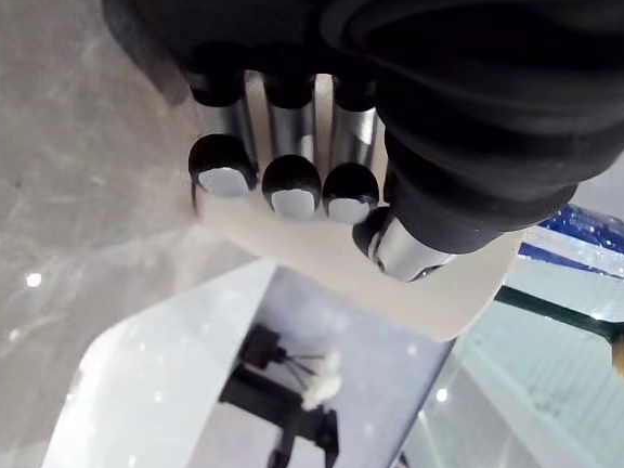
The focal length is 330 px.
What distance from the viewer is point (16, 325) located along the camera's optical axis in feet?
0.227

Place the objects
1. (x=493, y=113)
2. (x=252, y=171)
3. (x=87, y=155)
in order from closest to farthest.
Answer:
(x=493, y=113) → (x=87, y=155) → (x=252, y=171)

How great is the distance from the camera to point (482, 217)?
0.213 feet

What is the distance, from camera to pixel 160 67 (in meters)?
0.083

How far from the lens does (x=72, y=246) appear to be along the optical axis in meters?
0.076

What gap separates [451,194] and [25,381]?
10.2 cm

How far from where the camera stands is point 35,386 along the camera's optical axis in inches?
3.13

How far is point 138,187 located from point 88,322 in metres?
0.038

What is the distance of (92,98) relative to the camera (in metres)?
0.069

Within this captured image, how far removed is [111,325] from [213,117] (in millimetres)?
69

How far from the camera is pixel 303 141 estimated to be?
0.115m

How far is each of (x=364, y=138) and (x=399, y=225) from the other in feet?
0.111

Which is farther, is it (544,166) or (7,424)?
(7,424)

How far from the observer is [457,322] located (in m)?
0.128

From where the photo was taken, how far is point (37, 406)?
8.2 centimetres

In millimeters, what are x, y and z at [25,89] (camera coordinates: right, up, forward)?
(-45, 23, 56)

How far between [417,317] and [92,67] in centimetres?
12.5

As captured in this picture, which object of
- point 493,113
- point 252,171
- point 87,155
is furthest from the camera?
point 252,171

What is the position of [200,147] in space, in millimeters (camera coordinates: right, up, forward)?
(-32, 25, 99)

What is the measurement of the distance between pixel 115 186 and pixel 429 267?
3.45 inches

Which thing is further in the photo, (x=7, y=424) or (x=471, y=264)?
(x=471, y=264)

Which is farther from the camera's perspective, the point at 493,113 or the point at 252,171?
the point at 252,171

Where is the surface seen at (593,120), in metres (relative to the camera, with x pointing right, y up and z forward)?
(0.041, 0.017, 0.047)
